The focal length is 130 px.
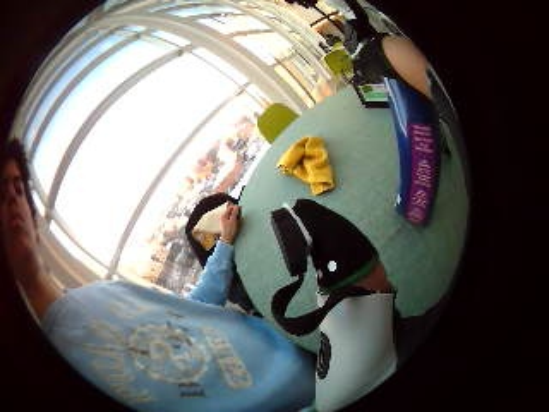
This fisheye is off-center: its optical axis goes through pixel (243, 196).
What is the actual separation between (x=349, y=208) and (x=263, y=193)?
312mm

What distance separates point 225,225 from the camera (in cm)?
45.3

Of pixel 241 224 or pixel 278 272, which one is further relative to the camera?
pixel 241 224

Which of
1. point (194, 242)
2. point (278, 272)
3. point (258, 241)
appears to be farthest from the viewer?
point (194, 242)

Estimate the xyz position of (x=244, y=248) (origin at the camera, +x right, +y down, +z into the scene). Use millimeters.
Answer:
(3, 156, 391)

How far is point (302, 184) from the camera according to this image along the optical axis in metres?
0.352

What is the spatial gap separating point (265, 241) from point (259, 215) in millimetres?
105

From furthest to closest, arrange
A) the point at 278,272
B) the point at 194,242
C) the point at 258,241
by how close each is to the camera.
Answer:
1. the point at 194,242
2. the point at 258,241
3. the point at 278,272

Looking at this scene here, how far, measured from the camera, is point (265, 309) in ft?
0.698

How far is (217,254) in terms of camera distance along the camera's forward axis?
413 mm

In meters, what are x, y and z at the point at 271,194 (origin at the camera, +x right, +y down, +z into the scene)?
(0.096, -0.008, 0.444)

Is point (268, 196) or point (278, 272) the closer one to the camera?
point (278, 272)

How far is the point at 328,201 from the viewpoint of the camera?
0.257 m

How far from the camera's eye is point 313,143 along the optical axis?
358 millimetres

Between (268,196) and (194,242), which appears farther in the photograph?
(194,242)

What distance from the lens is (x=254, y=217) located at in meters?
0.445

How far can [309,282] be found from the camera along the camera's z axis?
190 millimetres

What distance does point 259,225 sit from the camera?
397 millimetres

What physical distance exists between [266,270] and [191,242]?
560 mm

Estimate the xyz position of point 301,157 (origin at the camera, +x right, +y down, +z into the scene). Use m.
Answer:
(0.174, -0.121, 0.374)

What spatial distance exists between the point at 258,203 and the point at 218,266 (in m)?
0.255

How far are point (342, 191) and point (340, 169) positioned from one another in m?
0.070

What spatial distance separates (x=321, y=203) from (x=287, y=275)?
0.170m
